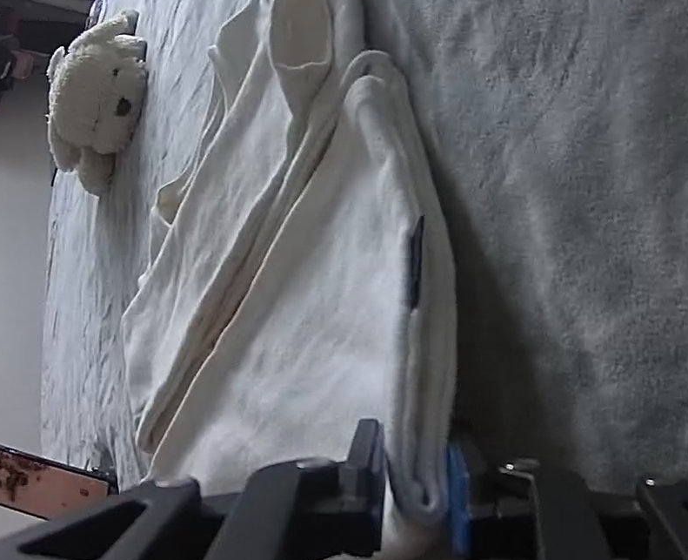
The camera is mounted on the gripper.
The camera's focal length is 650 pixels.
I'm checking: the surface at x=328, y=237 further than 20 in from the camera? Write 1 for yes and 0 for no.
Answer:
0
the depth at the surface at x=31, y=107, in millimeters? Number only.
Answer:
2582
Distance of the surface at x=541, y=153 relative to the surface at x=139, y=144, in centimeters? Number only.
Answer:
60
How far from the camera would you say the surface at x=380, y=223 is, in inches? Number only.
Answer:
8
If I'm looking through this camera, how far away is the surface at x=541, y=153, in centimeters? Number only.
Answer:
18
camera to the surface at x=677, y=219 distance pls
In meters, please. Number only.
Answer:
0.14
